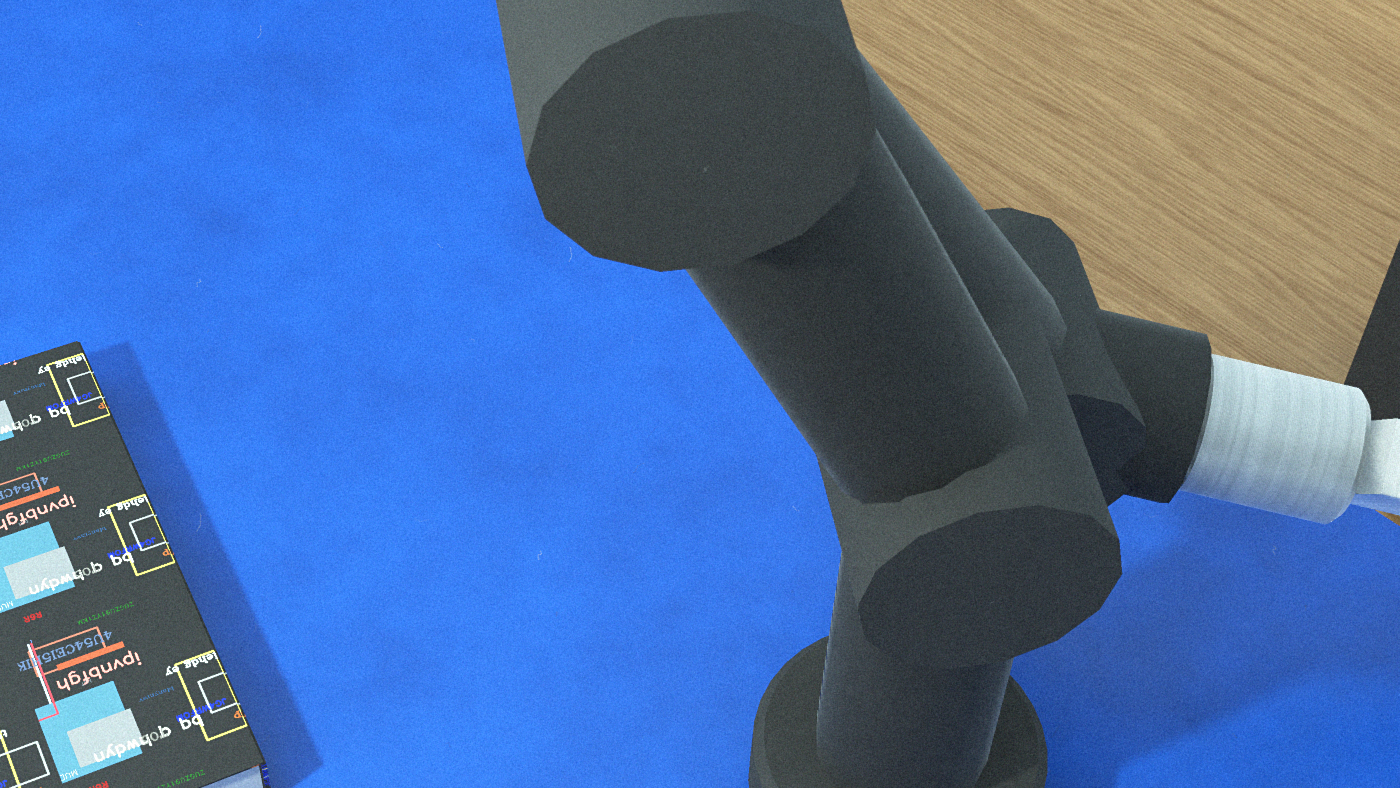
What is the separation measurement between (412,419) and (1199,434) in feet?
1.152

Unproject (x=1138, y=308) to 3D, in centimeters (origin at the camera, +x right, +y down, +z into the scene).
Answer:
(43.9, -8.6, 233.8)

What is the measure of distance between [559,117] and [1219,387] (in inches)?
14.96

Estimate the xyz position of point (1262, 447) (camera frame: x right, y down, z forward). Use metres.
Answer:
(0.204, 0.019, 0.846)

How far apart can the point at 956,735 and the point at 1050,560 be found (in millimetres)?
122

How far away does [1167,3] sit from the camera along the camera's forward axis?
264.9 centimetres

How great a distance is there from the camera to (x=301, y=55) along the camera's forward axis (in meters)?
1.168

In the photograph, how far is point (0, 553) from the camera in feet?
3.041

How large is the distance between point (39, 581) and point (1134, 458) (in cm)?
42.7

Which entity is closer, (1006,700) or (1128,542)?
(1006,700)

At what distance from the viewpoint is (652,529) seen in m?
0.985

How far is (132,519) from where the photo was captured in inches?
37.03

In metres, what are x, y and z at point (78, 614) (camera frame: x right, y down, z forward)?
(-0.242, 0.086, 0.910)

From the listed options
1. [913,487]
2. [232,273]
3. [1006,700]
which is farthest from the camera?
[232,273]

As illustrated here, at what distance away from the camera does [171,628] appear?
90.7cm

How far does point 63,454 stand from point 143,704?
131 millimetres

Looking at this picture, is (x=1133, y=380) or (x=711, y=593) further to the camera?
(x=711, y=593)

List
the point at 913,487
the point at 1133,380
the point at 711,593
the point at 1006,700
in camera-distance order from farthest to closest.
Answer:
the point at 711,593, the point at 1006,700, the point at 1133,380, the point at 913,487

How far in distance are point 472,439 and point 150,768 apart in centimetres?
21.6

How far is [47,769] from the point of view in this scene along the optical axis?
864mm

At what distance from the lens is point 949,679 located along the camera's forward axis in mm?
793

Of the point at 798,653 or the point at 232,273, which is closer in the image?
the point at 798,653

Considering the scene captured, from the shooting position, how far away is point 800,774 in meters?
0.869
